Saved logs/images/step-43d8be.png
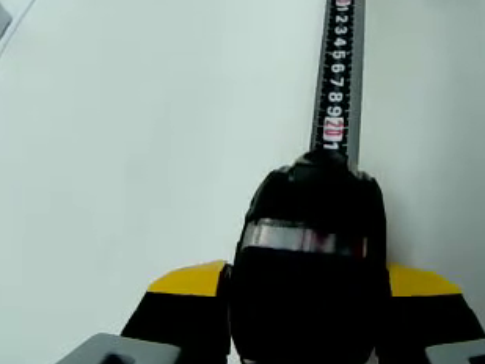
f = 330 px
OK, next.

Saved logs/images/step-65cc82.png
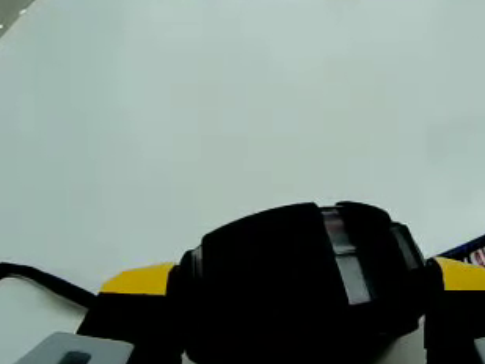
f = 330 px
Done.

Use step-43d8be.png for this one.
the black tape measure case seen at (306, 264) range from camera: 81 mm
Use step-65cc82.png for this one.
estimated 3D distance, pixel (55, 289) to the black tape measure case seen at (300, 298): 133 mm
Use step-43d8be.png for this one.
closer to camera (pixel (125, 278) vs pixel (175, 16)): pixel (125, 278)
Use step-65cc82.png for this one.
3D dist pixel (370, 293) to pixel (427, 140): 178 mm
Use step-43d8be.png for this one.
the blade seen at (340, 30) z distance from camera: 195 mm
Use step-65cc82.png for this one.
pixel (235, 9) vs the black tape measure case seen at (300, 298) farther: pixel (235, 9)
